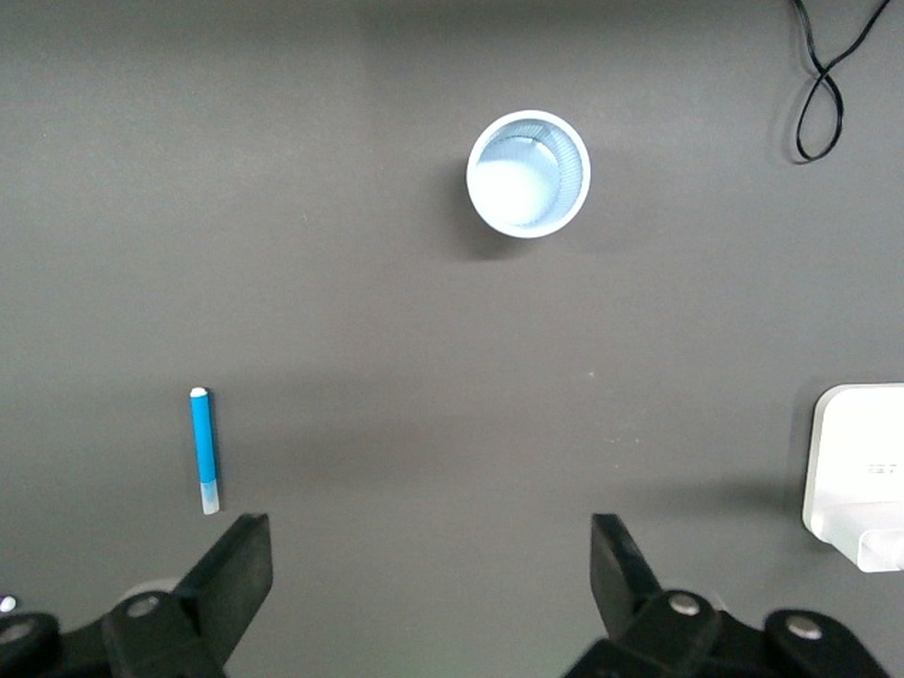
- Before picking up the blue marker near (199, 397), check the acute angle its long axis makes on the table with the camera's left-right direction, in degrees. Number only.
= 88
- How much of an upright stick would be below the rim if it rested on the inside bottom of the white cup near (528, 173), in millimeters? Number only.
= 88
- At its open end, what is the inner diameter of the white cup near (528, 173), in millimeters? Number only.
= 82
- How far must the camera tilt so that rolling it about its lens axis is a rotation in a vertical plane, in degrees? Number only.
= 78
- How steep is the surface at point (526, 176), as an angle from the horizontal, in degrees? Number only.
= 4
